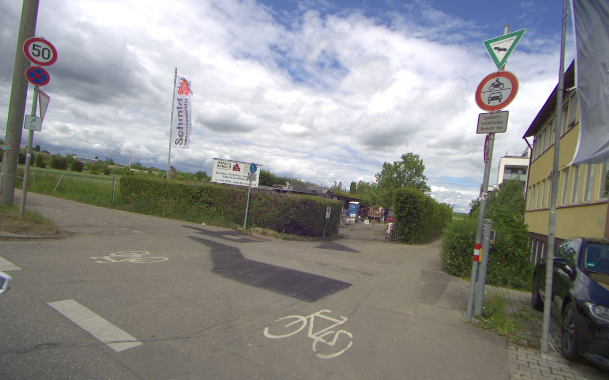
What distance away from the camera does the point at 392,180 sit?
5156 cm

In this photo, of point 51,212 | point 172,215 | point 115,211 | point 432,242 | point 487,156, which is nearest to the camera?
point 487,156

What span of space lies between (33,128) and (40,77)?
123cm

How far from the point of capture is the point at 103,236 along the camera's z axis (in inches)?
334

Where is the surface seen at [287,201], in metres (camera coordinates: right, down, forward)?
(-0.81, 0.12, 13.83)

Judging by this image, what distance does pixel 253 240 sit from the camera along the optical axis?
1162 centimetres

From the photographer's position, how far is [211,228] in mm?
13065

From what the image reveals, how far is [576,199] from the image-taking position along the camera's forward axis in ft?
42.5

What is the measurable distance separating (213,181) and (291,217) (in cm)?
606

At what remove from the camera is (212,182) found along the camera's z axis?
17.6 m

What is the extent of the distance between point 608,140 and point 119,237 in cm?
980

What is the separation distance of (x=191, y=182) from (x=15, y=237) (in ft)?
35.3

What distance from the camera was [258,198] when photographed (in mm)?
13644

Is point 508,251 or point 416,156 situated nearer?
point 508,251

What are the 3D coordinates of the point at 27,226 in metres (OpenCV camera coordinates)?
(-5.81, 0.57, 6.54)

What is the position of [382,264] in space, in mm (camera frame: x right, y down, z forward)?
(2331, 1933, 9523)

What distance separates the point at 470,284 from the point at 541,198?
14.4m

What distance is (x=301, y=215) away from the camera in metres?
14.4

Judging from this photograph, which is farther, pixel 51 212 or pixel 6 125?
pixel 51 212

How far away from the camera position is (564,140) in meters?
3.80

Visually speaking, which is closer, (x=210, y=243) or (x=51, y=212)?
(x=210, y=243)

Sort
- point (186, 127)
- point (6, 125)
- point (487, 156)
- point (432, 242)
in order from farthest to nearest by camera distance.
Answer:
point (432, 242) → point (186, 127) → point (6, 125) → point (487, 156)

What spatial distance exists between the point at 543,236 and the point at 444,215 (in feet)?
57.5
